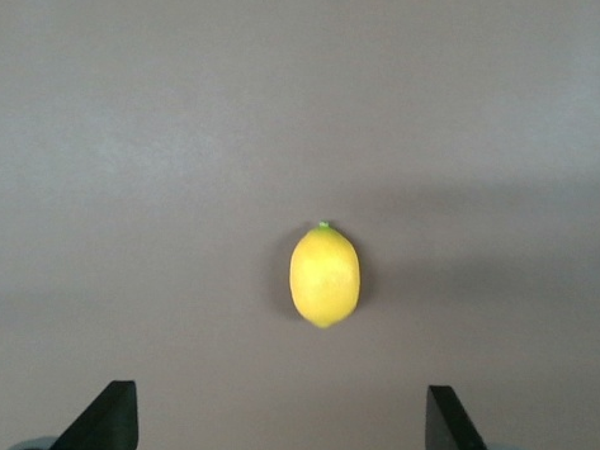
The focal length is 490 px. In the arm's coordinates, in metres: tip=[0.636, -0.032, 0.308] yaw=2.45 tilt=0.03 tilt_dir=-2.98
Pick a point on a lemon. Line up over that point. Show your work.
Lemon: pixel (325, 269)
Spot straight below the gripper: (295, 275)
Offset right in the picture ≈ 0.026 m
Offset up in the picture ≈ 0.006 m
Picture right, in the arm's axes = (cos(yaw), sin(yaw)) = (cos(2.45), sin(2.45)) = (-0.770, 0.638)
Picture up, in the arm's axes = (-sin(yaw), cos(yaw)) = (-0.638, -0.770)
Move = offset right · picture right + offset up · picture up = 0.026 · (-0.770, 0.638) + 0.006 · (-0.638, -0.770) = (-0.024, 0.012) m
Target = tip + move = (0.636, -0.032) + (-0.024, 0.012) = (0.612, -0.020) m
Distance to move = √((-0.024)² + 0.012²) = 0.027 m
Lined up already (within 0.02 m)? 0.027 ≥ 0.02, so no
